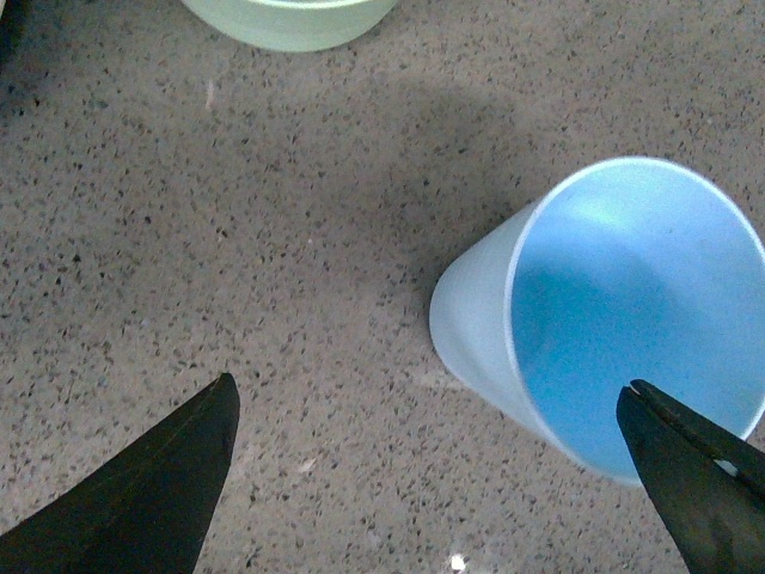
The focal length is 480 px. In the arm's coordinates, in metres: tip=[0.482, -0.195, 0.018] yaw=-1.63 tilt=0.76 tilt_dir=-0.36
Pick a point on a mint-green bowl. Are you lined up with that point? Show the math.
Mint-green bowl: pixel (275, 24)
Spot straight below the gripper: (342, 390)
Gap right in the picture ≈ -0.035 m
Gap up in the picture ≈ 0.116 m
Picture right, in the arm's axes = (cos(yaw), sin(yaw)) = (cos(-1.63), sin(-1.63)) = (-0.059, -0.998)
Picture up, in the arm's axes = (-sin(yaw), cos(yaw)) = (0.998, -0.059)
Move = gap right × picture right + gap up × picture up = -0.035 × (-0.059, -0.998) + 0.116 × (0.998, -0.059) = (0.118, 0.028) m
Goal = tip + move = (0.482, -0.195) + (0.118, 0.028) = (0.600, -0.167) m
Distance to move = √(0.118² + 0.028²) = 0.121 m
Lined up (within 0.02 m)? 0.121 ≥ 0.02, so no
